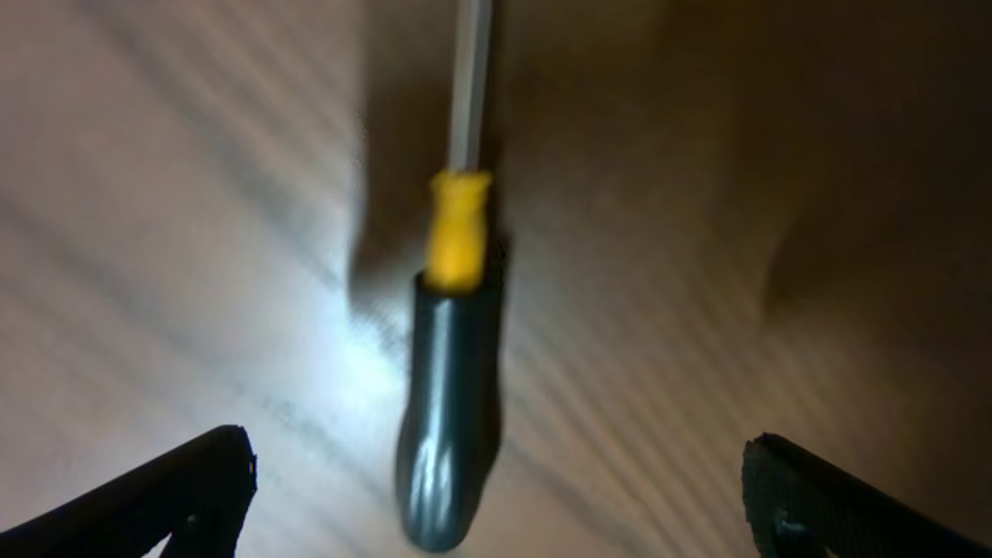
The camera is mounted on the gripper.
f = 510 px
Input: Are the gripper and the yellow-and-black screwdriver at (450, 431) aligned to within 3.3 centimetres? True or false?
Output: true
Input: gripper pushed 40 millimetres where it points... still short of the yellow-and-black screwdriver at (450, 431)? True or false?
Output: false
